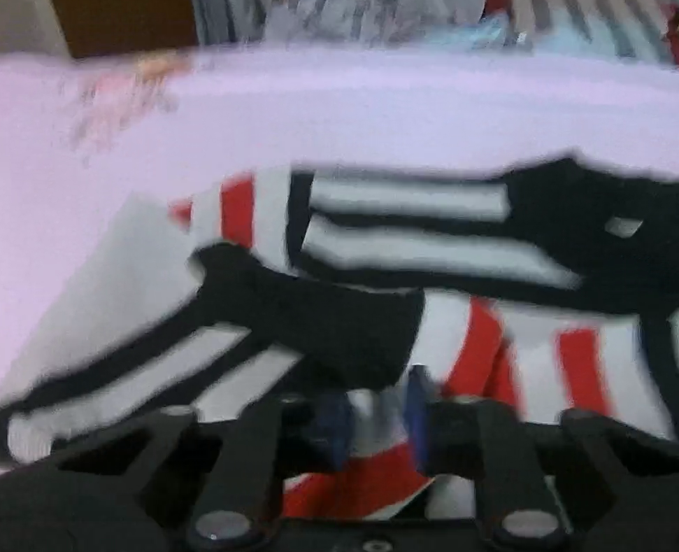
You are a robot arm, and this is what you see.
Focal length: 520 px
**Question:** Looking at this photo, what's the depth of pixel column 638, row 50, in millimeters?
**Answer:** 1005

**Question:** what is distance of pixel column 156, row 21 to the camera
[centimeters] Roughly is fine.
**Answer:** 183

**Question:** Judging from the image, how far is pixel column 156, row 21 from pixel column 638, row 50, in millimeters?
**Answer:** 1747

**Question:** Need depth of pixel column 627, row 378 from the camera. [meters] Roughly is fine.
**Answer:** 0.18

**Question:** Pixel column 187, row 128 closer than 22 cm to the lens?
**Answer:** No

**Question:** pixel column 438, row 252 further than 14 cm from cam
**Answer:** Yes

